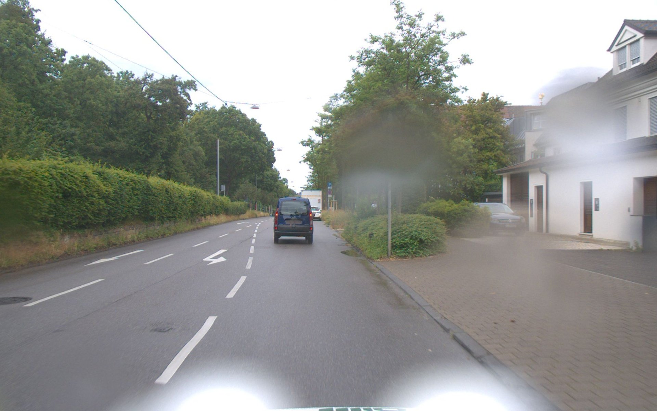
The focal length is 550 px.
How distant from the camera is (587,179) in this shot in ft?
79.0

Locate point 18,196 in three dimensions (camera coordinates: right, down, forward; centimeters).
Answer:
(-823, -14, 1441)

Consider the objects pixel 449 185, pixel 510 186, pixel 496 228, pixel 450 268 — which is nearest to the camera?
pixel 450 268

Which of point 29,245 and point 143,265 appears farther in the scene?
point 29,245

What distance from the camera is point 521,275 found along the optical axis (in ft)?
34.7

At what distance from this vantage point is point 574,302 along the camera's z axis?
25.7 feet

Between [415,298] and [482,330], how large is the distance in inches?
108

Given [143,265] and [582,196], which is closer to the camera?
[143,265]

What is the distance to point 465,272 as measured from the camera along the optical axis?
37.7 ft

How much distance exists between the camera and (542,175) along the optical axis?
93.4 ft

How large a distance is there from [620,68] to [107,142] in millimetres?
35800

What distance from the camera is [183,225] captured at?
33565 mm

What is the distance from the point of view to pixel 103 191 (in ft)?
64.9

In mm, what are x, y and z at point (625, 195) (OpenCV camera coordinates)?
(11080, -246, 20973)

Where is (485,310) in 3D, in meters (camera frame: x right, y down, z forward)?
(2.13, 1.44, 7.77)

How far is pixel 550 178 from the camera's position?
27.5 m

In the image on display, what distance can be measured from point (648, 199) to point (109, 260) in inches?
729

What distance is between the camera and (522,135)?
44.4m

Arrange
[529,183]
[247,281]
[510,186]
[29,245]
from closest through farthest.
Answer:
[247,281], [29,245], [529,183], [510,186]

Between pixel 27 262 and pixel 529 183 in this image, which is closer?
pixel 27 262

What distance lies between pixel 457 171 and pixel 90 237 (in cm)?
2626

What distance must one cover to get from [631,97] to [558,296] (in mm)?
18199

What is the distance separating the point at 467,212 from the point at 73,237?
1446 cm
